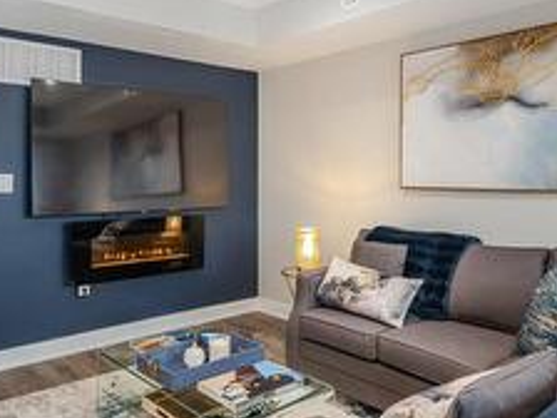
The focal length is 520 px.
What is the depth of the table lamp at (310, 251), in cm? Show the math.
Edge pixels: (306, 225), (308, 271)
Real size ≈ 35.8 cm
Apparent size = √((308 − 306)² + (271 − 225)²) = 46 px
Depth = focal length × real size ÷ apparent size = 520 × 35.8 ÷ 46 = 404.7 cm
